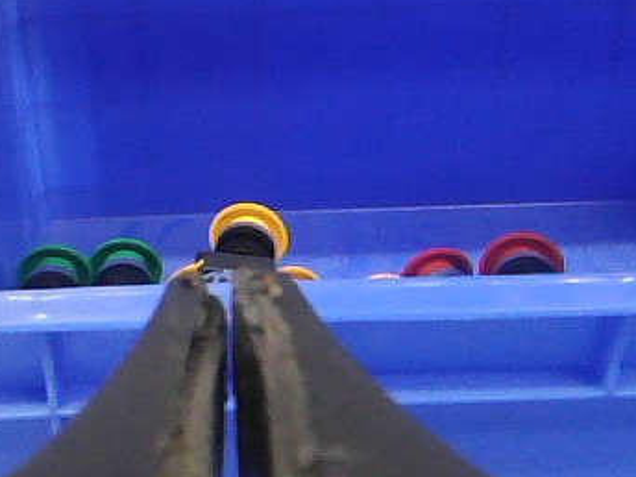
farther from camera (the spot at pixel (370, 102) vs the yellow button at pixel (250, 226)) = the spot at pixel (370, 102)
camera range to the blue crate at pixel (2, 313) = 20.6 cm
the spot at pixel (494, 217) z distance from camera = 56.1 cm
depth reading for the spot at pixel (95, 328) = 20.5 cm
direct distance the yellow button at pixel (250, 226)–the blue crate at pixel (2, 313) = 23.8 cm
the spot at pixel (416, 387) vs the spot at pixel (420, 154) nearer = the spot at pixel (416, 387)
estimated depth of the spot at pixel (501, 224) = 55.3 cm
